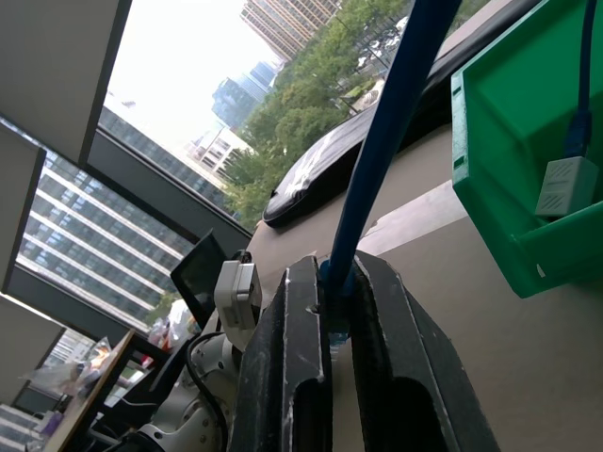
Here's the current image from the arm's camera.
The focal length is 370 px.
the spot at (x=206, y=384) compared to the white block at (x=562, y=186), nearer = The white block at (x=562, y=186)
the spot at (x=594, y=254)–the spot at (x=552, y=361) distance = 5.8 cm
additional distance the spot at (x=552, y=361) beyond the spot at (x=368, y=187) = 10.5 cm
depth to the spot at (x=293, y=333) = 6.6 cm
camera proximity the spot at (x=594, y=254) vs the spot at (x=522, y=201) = The spot at (x=594, y=254)
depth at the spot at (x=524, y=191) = 20.0 cm
